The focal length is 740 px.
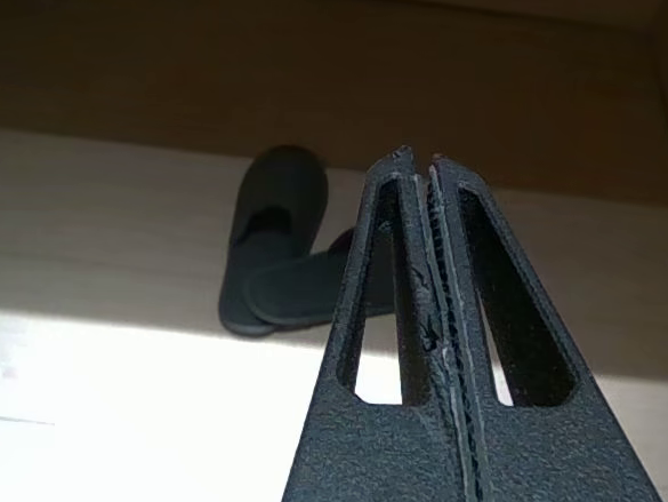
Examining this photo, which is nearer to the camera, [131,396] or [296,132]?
[131,396]

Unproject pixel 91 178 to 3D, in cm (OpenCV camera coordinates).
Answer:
(-31.7, -9.6, 97.1)

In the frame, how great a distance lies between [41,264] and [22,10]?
1.604 feet

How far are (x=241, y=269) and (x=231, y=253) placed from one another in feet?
0.106

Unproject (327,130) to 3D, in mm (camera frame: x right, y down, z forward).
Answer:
(-10, -172, 1044)

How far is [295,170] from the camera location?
0.956m

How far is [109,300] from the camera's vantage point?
0.872 m

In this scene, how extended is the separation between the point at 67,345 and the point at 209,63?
48.4 cm

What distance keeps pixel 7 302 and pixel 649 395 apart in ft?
2.438

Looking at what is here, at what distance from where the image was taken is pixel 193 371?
828mm

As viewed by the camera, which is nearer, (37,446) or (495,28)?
(37,446)

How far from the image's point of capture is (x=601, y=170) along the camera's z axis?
1.027 meters

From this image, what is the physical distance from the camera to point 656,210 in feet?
3.249

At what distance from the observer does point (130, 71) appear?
1.085 m

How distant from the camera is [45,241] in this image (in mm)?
912

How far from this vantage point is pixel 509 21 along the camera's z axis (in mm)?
1215

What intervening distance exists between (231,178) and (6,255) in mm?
288

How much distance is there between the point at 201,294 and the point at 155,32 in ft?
1.588

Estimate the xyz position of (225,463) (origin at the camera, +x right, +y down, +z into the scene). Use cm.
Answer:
(-11.1, 21.7, 77.3)

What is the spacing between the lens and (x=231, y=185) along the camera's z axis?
97.6 centimetres

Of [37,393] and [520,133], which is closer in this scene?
[37,393]
